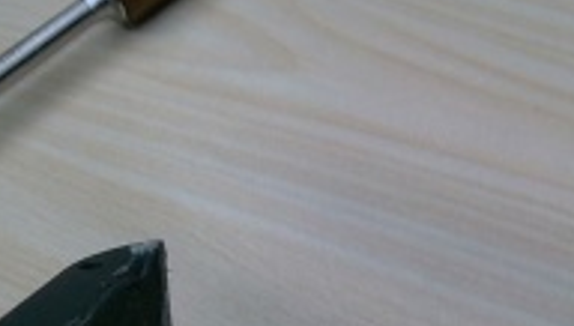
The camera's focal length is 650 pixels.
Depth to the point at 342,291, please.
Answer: approximately 13.0 centimetres
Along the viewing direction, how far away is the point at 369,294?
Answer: approximately 12.8 centimetres
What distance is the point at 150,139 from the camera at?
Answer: approximately 16.5 centimetres
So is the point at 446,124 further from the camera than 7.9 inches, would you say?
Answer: nope
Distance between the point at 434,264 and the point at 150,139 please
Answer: approximately 7.6 centimetres
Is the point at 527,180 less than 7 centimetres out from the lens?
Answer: nope
